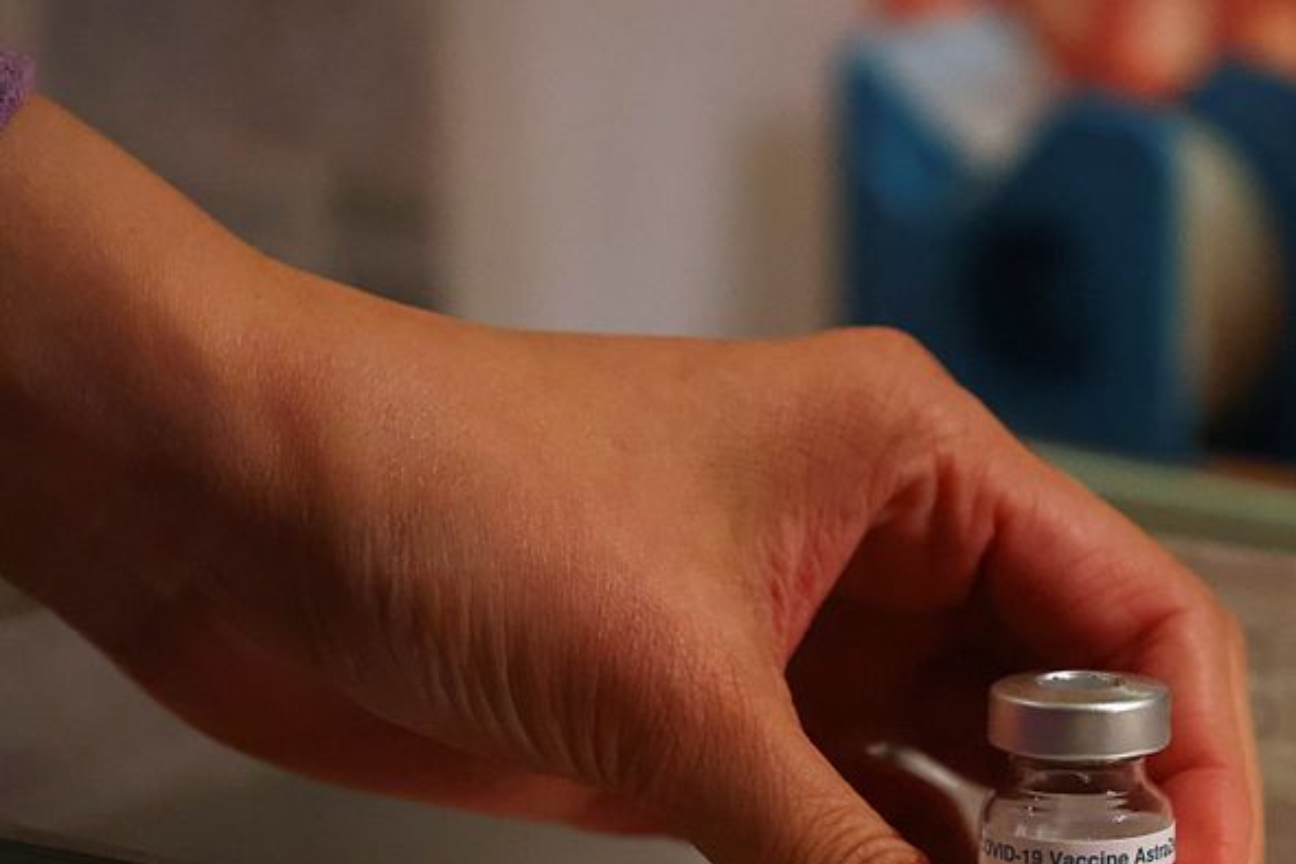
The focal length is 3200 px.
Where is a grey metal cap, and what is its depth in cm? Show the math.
Location: (1077, 715)
Endpoints: (987, 713), (1167, 715)
Size in pixels = √((1167 − 987)² + (715 − 713)²) = 180 px
Physical size ≈ 2.0 cm
Depth = focal length × physical size / size in pixels = 3200 × 2.0 / 180 = 35.6 cm
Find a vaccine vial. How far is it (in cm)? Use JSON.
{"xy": [1086, 858], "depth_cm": 35.5}
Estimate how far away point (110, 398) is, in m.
0.390
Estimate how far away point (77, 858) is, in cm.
36.3
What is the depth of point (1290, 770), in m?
0.448
